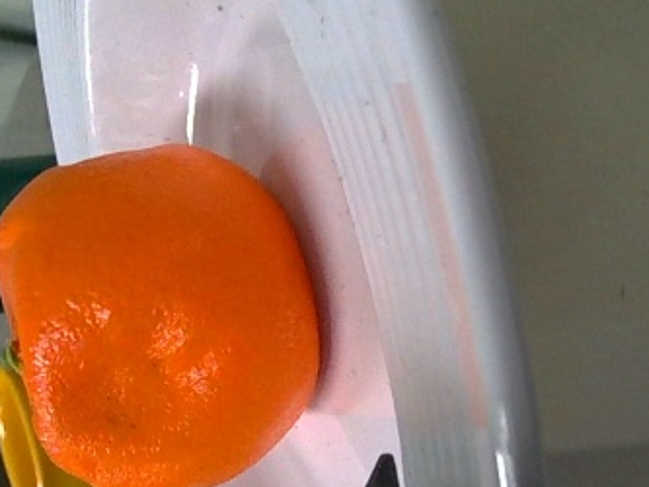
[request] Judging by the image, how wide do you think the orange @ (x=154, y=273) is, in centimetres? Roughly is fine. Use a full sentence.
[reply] The orange @ (x=154, y=273) measures 5 cm across.
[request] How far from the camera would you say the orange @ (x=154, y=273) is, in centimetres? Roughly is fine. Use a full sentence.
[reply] Seen from the camera, the orange @ (x=154, y=273) lies at a depth of 13 cm.
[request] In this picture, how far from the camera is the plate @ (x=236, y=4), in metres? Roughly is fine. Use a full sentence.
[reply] The camera is separated from the plate @ (x=236, y=4) by 0.16 m.
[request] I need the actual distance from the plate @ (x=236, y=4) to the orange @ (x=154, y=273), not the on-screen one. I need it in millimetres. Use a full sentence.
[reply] The real-world distance between the plate @ (x=236, y=4) and the orange @ (x=154, y=273) is approximately 62 mm.
